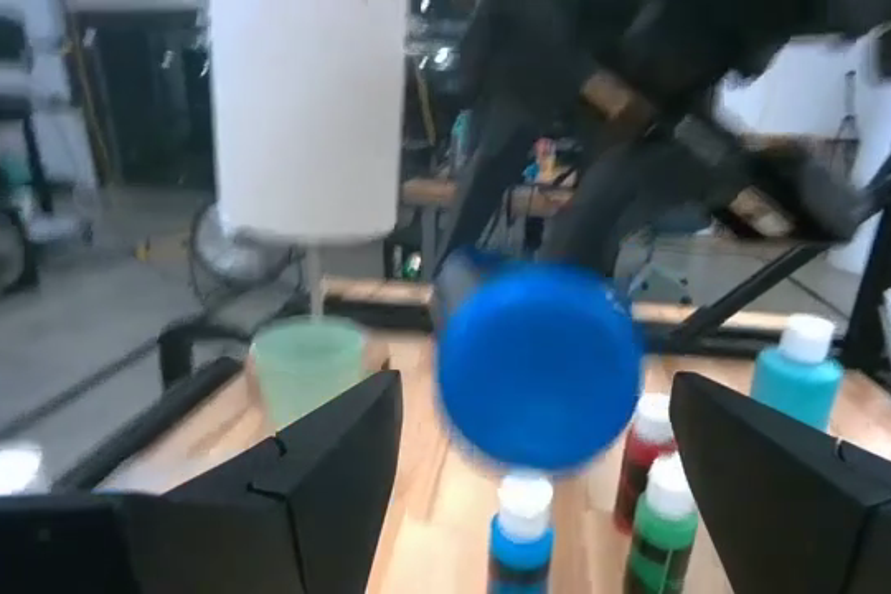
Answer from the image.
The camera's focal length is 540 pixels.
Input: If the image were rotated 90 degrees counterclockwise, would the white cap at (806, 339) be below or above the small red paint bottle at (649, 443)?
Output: above
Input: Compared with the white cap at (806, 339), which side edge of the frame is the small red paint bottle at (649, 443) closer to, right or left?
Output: left
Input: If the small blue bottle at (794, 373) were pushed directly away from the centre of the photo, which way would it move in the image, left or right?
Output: right
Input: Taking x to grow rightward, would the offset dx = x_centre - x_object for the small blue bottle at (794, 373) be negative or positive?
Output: negative
